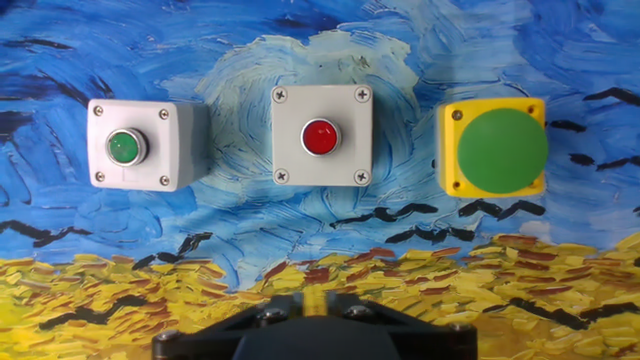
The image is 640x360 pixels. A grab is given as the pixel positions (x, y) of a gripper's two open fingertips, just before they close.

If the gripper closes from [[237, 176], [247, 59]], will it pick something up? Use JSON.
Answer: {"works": false, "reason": "misses"}

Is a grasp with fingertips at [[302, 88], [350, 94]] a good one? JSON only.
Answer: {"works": false, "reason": "too_narrow"}

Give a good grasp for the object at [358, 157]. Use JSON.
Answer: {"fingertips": [[265, 134], [384, 135]]}

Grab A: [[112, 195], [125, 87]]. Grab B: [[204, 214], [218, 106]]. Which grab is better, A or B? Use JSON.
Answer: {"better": "A", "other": "misses"}

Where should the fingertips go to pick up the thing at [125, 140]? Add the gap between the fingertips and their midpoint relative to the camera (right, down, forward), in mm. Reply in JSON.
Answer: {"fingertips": [[127, 90], [161, 198]], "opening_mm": 89, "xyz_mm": [-144, -24, 366]}

